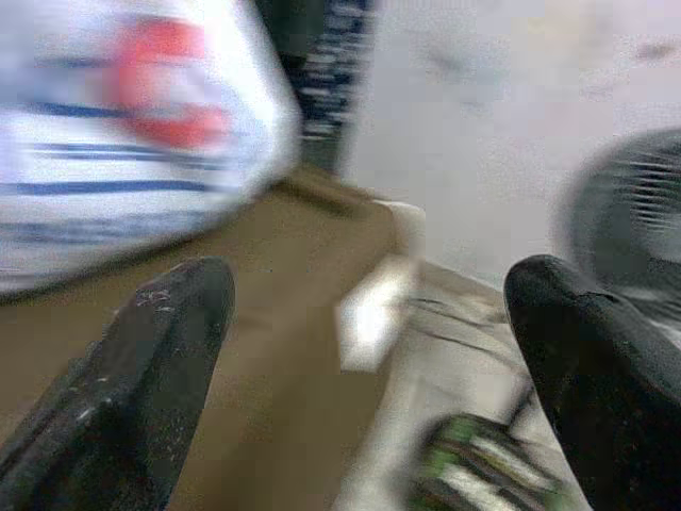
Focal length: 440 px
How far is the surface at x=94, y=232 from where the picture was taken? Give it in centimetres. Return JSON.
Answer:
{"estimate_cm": 25.2}
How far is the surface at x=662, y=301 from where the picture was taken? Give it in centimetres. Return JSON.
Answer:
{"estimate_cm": 54.9}
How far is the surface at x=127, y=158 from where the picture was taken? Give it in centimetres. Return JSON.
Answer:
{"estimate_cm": 25.3}
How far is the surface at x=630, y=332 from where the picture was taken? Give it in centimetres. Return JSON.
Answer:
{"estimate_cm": 6.5}
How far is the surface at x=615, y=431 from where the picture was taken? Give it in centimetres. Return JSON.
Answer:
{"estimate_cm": 6.4}
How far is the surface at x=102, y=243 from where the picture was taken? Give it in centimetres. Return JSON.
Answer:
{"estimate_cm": 25.7}
